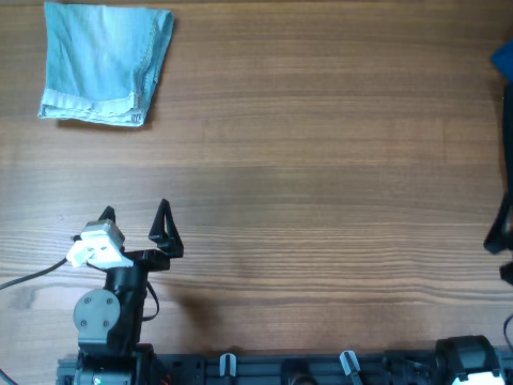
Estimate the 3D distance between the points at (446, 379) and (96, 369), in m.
0.488
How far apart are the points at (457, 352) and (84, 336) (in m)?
0.503
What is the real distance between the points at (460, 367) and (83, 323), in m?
0.503
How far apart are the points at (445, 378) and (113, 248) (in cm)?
51.6
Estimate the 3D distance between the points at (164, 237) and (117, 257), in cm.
7.4
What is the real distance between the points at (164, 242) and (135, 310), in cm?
10.1
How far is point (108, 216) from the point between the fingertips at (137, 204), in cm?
5.2
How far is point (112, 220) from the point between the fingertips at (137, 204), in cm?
5.2
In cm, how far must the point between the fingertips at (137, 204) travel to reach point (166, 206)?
5.3
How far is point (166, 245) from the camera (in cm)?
69.6
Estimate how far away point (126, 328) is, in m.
0.631
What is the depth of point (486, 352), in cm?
69.3
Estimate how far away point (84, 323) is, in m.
0.585
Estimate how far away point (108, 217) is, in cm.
76.6
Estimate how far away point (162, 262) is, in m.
0.711
